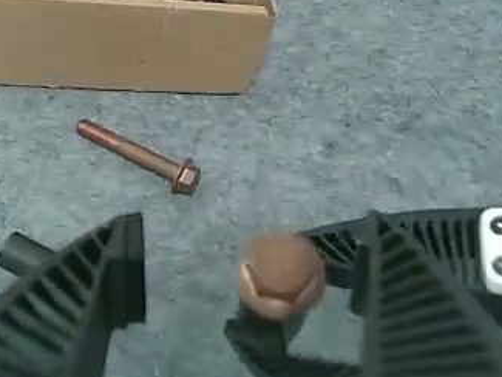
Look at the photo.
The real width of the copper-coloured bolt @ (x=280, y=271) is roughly 2 cm.
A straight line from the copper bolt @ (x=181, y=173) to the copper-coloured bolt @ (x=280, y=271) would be 22 cm long.
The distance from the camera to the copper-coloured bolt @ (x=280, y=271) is 15 cm.
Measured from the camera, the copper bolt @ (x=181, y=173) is 37 cm away.
